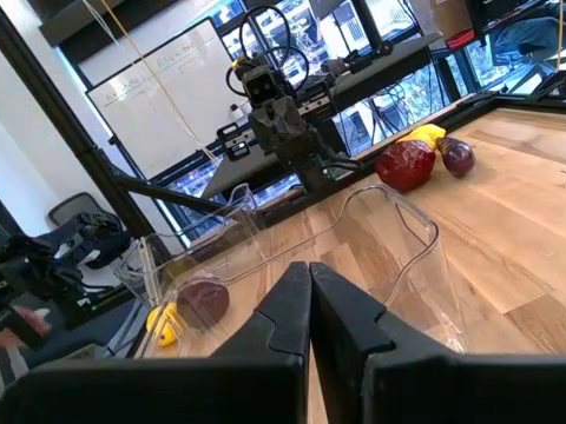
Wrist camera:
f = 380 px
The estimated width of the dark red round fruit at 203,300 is 69 mm.
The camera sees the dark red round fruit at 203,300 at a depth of 523 mm.
